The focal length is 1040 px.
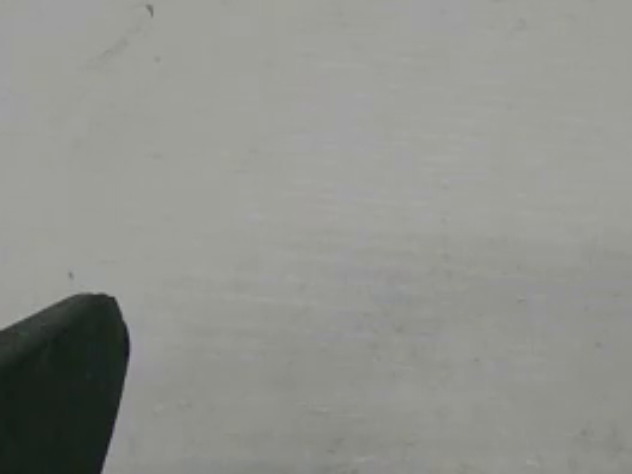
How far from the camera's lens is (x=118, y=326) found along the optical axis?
15.6 cm

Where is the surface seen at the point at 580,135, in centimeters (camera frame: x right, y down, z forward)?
(6.3, -2.4, 23.7)

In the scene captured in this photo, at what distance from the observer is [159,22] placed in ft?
0.86

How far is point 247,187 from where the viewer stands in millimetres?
239

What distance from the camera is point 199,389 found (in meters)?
0.22

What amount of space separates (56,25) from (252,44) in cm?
4.9

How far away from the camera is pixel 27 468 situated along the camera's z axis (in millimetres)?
124

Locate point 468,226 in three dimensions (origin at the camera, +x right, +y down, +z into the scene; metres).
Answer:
(0.035, -0.002, 0.229)

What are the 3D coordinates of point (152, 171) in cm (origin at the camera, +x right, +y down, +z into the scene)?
(-3.6, -1.5, 24.3)

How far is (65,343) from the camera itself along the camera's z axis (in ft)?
0.44

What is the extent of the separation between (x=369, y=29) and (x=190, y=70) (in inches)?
1.75

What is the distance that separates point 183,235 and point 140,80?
0.04m

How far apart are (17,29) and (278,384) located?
0.11 metres

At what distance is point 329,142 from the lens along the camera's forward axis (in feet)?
0.80

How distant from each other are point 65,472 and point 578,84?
158mm

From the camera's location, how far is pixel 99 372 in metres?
0.15

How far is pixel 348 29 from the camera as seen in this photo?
10.09 inches
